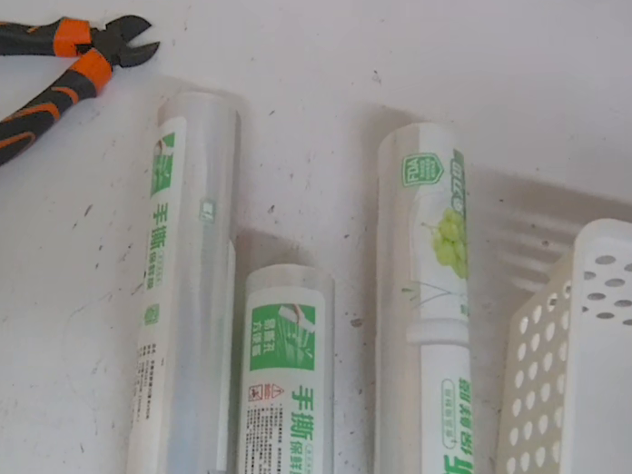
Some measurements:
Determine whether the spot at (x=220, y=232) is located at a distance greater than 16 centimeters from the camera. Yes
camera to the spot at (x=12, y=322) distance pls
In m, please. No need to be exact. 0.31 meters
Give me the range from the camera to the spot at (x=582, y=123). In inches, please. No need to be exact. 17 inches
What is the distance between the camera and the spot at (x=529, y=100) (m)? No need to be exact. 0.44 meters
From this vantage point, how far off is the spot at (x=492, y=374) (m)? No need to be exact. 0.35 meters
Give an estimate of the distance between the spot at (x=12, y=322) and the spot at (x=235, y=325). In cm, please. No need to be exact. 12 centimeters
